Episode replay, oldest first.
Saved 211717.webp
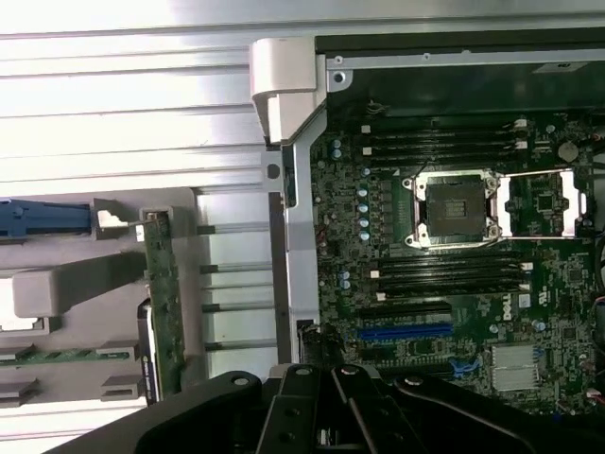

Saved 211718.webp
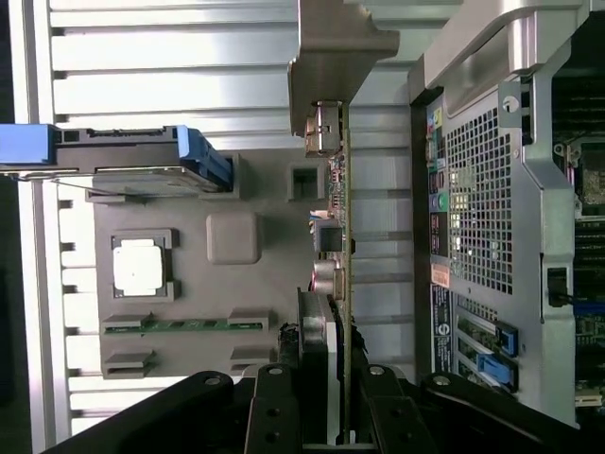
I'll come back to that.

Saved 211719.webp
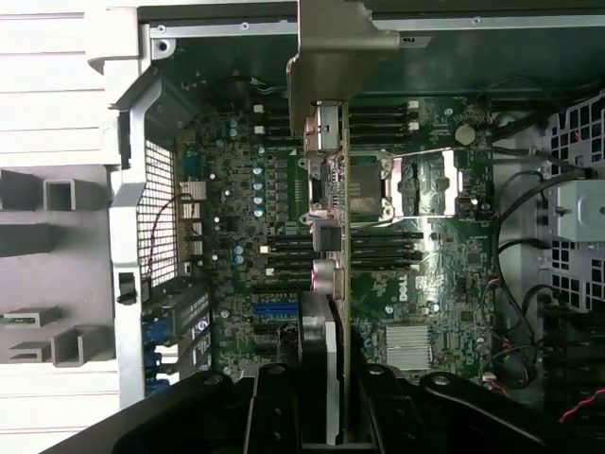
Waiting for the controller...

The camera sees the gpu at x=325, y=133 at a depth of 12.4 centimetres.
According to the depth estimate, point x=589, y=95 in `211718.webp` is 33.1 centimetres from the camera.
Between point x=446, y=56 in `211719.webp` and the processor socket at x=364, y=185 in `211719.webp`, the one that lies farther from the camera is the processor socket at x=364, y=185 in `211719.webp`.
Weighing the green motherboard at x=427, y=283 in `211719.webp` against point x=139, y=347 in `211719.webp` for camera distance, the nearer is point x=139, y=347 in `211719.webp`.
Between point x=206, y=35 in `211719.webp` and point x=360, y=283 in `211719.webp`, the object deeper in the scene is point x=360, y=283 in `211719.webp`.
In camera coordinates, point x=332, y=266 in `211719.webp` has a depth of 14.3 centimetres.
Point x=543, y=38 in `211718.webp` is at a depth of 18.5 centimetres.
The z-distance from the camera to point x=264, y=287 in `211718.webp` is 34.9 centimetres.
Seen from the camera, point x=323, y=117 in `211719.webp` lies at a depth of 12.3 centimetres.
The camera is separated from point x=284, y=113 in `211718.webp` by 34.9 centimetres.
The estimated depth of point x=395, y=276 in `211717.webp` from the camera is 36.0 centimetres.
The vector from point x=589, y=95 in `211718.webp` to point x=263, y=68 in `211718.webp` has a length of 29.7 centimetres.
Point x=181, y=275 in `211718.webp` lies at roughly 34.6 centimetres from the camera.
